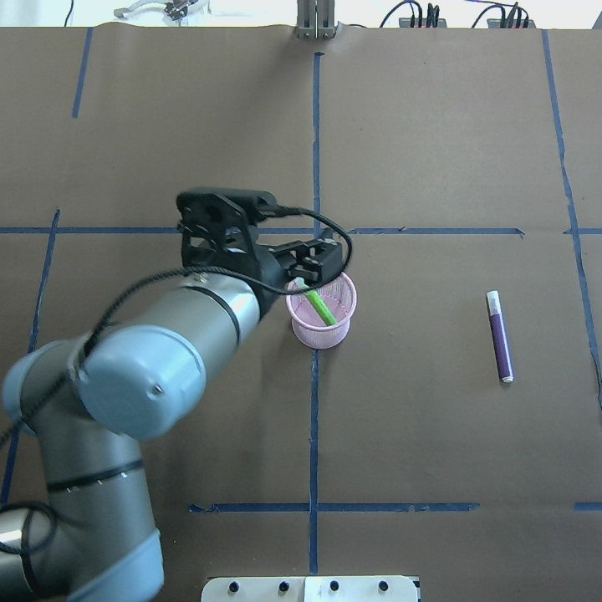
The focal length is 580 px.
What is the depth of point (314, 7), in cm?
97.0
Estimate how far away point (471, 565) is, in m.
0.733
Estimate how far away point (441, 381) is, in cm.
81.9
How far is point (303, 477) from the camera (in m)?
0.768
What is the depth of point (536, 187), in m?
0.931
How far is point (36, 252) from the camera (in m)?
0.885
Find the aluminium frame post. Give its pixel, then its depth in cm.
(315, 18), 99.3 cm
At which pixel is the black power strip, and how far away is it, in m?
(415, 19), 1.131 m
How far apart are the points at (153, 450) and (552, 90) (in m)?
0.854
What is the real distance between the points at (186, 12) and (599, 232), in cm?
89.7
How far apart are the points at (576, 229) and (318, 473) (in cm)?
53.5
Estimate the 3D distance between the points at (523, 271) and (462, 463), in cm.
30.3
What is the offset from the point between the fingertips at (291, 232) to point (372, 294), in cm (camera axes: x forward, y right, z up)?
18.5, 10.7, -6.9
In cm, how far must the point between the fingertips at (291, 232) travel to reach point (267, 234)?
22.9
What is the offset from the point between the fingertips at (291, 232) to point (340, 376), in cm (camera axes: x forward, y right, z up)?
14.8, 6.0, -18.5
